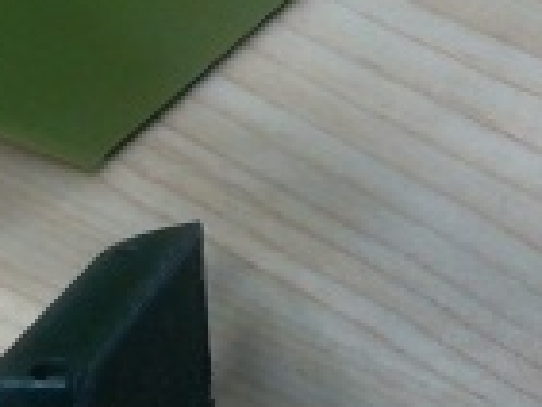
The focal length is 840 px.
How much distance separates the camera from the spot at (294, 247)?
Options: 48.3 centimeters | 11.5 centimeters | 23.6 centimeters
11.5 centimeters
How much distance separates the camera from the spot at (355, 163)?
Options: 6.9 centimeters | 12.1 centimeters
12.1 centimeters
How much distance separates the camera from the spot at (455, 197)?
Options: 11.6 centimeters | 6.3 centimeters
11.6 centimeters
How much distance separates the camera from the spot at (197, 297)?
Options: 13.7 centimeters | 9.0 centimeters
9.0 centimeters
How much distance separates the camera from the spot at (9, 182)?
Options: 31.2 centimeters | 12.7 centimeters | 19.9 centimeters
12.7 centimeters
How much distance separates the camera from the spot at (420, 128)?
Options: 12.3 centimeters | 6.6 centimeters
12.3 centimeters
